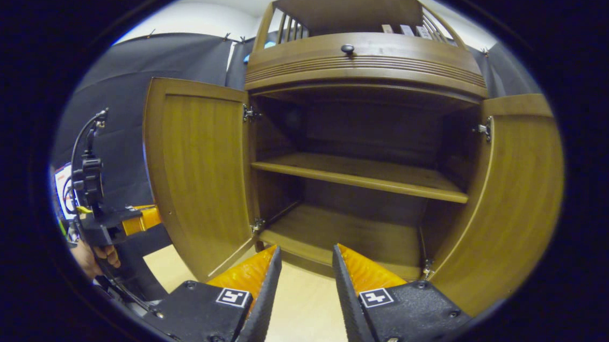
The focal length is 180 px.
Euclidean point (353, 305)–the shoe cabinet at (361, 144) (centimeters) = 59.8
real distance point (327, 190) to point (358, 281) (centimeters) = 64.9
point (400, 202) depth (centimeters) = 59.8
